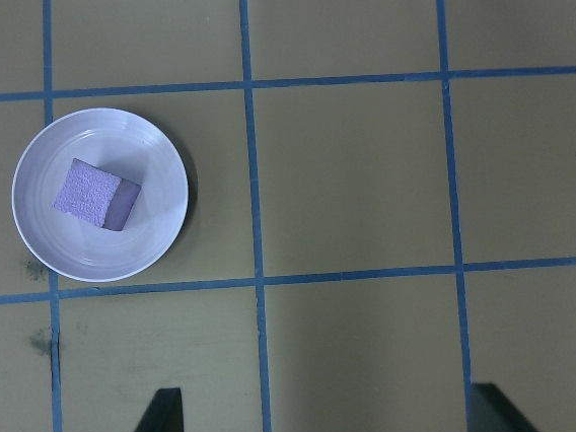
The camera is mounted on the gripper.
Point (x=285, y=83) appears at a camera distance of 57 centimeters.
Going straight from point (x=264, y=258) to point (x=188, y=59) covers 26 centimeters.
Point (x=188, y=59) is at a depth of 57 centimeters.
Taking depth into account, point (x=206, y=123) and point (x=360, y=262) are 25 centimeters apart.
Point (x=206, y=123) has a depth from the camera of 56 centimeters.
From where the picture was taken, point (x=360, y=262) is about 55 centimeters away.
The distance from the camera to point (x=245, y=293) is 55 centimeters.
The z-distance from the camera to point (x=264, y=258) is 55 centimeters.
